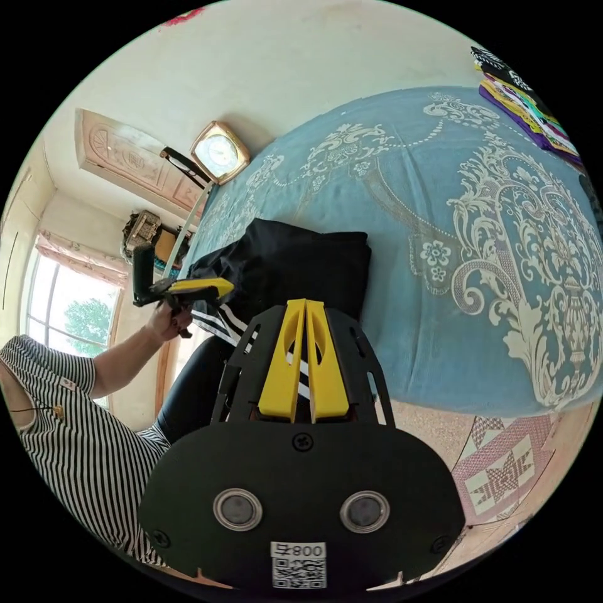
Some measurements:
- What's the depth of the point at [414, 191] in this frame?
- 22.0 cm
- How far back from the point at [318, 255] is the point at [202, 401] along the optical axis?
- 10.0 cm
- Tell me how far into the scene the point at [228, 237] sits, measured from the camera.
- 59.7 cm
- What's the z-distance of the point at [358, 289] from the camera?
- 21.5 cm
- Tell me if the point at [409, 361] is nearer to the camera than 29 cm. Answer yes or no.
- yes
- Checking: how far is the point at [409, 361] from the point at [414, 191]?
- 26.4 cm
